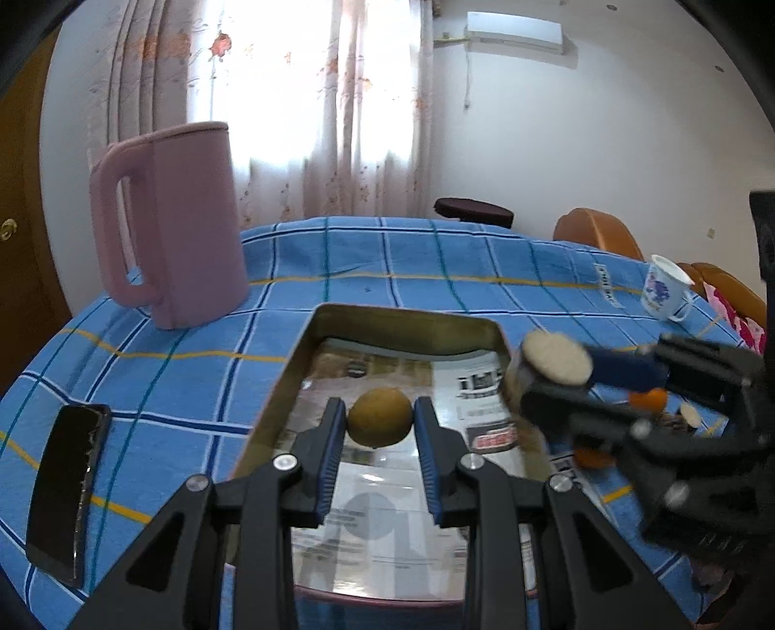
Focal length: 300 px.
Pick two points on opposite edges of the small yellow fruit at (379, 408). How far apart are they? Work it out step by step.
Actual size ≈ 2.5 cm
Edges: (379, 387), (379, 447)
Size in pixels = 447 - 387 = 60 px
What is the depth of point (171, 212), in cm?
21.7
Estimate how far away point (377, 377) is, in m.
0.232
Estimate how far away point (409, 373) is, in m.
0.237
